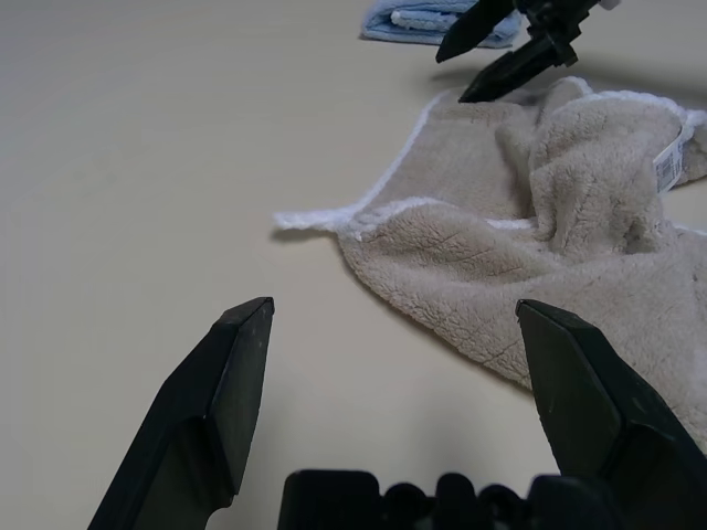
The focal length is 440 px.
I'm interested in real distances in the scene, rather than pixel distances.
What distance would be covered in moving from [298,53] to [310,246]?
30.8cm

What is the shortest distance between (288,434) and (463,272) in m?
0.123

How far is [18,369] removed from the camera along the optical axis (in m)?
0.225

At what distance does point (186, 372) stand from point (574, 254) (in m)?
0.208

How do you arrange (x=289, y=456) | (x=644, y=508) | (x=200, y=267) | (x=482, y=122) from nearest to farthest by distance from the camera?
(x=644, y=508), (x=289, y=456), (x=200, y=267), (x=482, y=122)

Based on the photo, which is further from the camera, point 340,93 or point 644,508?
point 340,93

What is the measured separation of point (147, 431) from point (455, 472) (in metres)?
0.145

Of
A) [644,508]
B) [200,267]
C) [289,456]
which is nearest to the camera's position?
[644,508]

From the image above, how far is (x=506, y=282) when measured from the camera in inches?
9.07

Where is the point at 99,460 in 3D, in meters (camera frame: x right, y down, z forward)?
(-0.111, 0.084, 0.191)

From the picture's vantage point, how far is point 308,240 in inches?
10.97

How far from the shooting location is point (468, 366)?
8.39 inches

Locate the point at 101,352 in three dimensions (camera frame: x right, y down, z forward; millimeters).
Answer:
(-132, 44, 229)

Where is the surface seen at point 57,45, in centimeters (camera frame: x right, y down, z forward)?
(-36.3, -27.7, 53.5)

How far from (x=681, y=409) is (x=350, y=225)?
183 mm

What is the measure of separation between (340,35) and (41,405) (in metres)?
0.475

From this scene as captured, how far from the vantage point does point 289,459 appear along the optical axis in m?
0.188

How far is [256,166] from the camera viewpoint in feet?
1.105

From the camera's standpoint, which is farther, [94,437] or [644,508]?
[94,437]

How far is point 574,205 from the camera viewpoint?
217 millimetres

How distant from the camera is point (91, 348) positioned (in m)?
0.231

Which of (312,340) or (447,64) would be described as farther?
(447,64)

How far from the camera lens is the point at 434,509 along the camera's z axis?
0.209 ft
